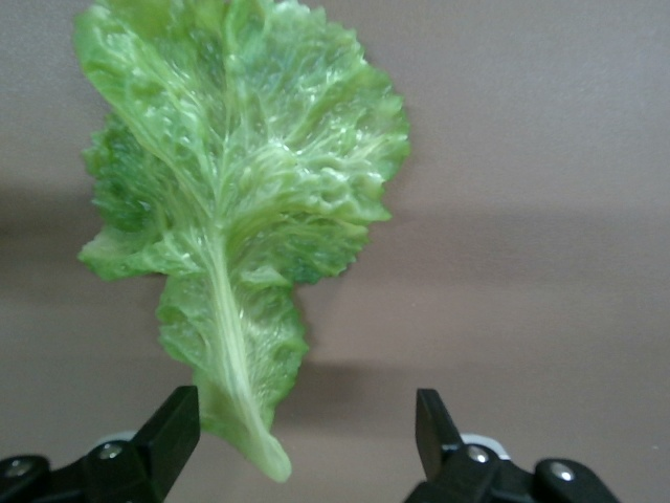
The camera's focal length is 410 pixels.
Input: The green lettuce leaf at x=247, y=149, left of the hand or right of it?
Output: left
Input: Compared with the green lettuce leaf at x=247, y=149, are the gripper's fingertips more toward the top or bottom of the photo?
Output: bottom
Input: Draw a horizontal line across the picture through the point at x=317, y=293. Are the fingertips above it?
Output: no
